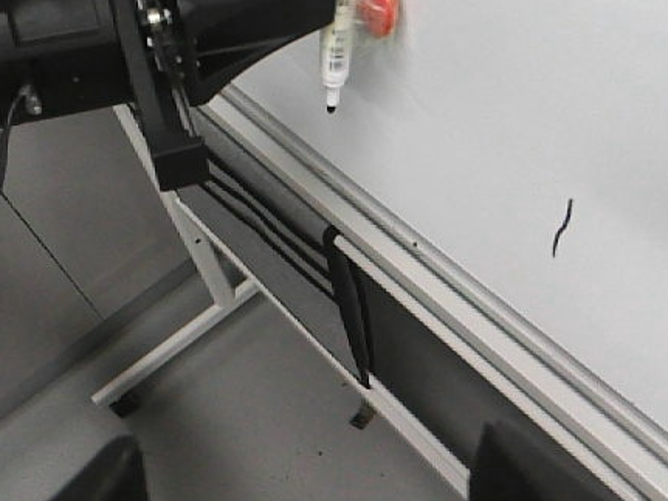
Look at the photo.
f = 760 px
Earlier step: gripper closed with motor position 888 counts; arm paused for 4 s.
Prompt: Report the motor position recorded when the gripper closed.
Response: 888 counts

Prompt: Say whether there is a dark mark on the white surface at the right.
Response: Yes, there is.

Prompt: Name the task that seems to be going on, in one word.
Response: Drawing

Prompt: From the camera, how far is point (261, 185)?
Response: About 67.5 centimeters

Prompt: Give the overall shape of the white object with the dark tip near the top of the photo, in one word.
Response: Cylindrical

